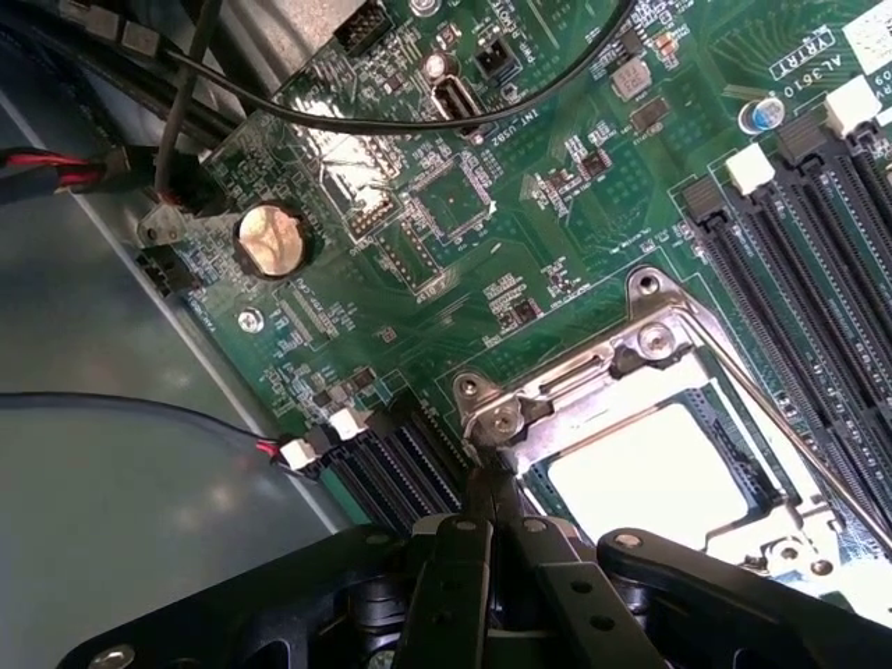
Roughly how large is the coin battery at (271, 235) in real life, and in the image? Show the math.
True span ≈ 2.1 cm
Opposite edges: (252, 206), (295, 270)
Span in pixels = √((295 - 252)² + (270 - 206)²) = 77 px
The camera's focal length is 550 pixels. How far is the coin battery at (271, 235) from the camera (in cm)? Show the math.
Distance = focal length × true span / span in pixels = 550 × 2.1 / 77 = 15.0 cm
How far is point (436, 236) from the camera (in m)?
0.149
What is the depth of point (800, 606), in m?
0.080
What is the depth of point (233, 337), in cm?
17.4
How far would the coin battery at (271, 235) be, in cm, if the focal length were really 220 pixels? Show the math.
Distance = focal length × true span / span in pixels = 220 × 2.1 / 77 = 6.0 cm
